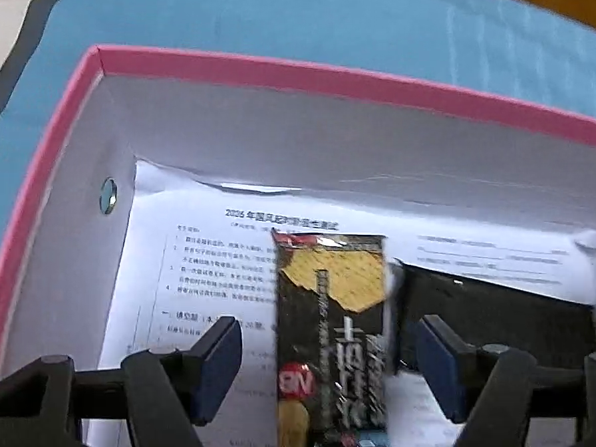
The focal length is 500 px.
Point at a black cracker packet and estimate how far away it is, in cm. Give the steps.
Pixel: (330, 276)
Opposite edges: (276, 347), (384, 344)
Size in the image = sqrt((384 - 276)^2 + (347 - 344)^2) = 108 px
Real size: about 5.1 cm
Depth = focal length * real size / size in the image = 500 * 5.1 / 108 = 23.6 cm
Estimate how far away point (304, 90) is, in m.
0.189
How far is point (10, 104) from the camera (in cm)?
30.0
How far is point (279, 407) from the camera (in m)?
0.213
